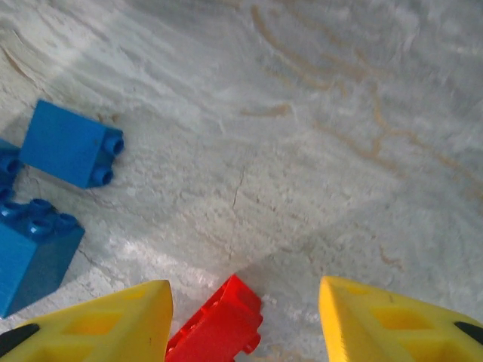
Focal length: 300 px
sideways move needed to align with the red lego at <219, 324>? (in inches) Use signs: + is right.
-0.4
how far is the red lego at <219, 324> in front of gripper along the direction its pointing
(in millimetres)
14
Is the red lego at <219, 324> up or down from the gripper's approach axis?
down
